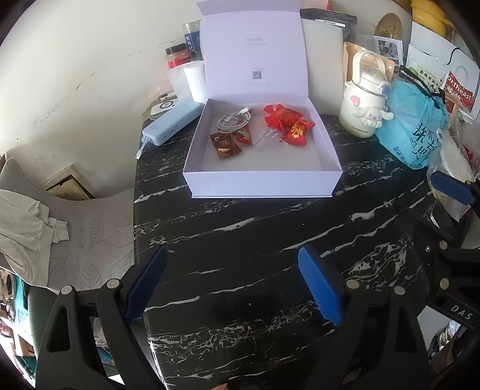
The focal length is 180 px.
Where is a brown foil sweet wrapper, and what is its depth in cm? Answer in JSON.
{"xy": [224, 144], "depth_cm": 33.4}
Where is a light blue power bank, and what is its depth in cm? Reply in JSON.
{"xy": [159, 132], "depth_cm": 36.6}
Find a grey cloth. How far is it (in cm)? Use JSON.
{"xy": [97, 253], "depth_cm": 53.3}
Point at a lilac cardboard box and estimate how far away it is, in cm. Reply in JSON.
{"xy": [254, 45], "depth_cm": 30.3}
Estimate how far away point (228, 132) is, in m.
0.343
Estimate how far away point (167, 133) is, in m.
0.377
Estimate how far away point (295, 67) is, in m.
0.314
